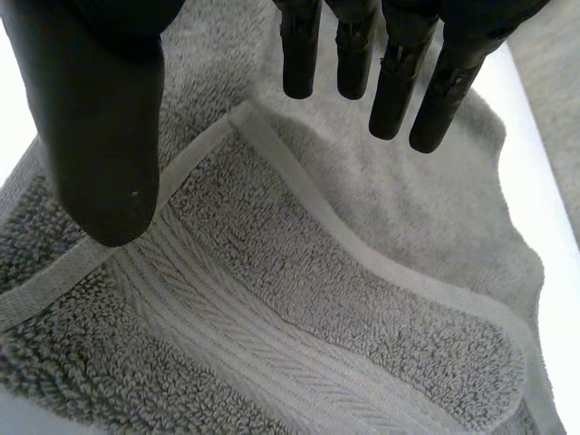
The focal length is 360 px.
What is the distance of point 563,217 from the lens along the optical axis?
1.860ft

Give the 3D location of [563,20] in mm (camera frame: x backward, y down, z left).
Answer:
(-724, -396, -564)

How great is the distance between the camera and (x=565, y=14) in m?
0.72

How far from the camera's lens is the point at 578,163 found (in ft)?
1.98

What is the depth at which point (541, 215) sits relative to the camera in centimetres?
49.6

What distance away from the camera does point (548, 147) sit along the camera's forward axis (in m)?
0.65

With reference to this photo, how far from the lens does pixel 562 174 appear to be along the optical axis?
618mm

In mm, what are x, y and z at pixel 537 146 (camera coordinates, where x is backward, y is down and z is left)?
(-630, -122, -447)

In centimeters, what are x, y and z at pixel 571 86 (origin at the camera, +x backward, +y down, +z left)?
(-66.1, -23.9, -53.2)

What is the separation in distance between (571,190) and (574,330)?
285 mm

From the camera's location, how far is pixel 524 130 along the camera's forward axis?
601 mm

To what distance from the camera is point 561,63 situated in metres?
0.69

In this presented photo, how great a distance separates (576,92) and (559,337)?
49.9 cm

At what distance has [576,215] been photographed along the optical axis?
22.80 inches
